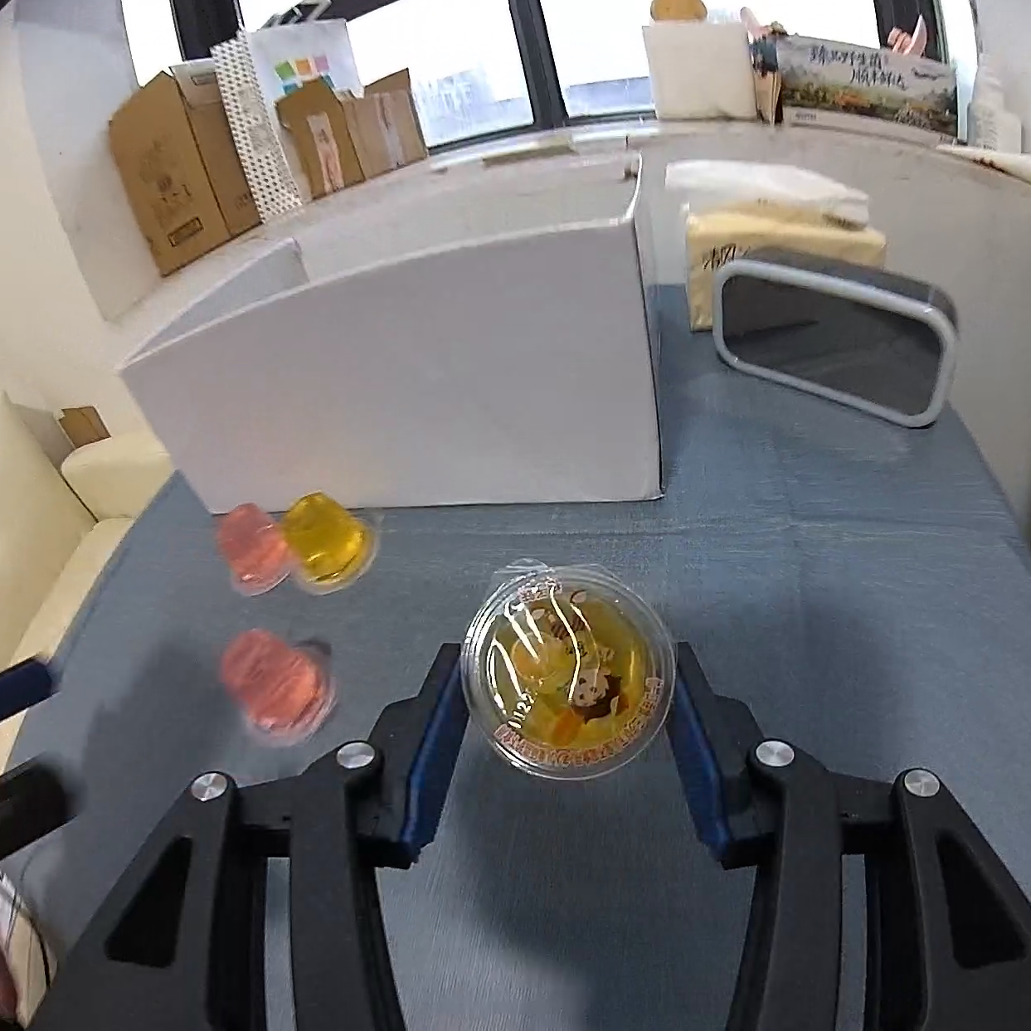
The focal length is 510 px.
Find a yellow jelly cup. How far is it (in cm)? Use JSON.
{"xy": [570, 673], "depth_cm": 10.3}
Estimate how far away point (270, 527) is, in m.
0.226
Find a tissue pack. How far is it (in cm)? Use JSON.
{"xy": [775, 243], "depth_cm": 25.6}
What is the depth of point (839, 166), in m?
0.329
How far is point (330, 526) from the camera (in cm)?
21.2
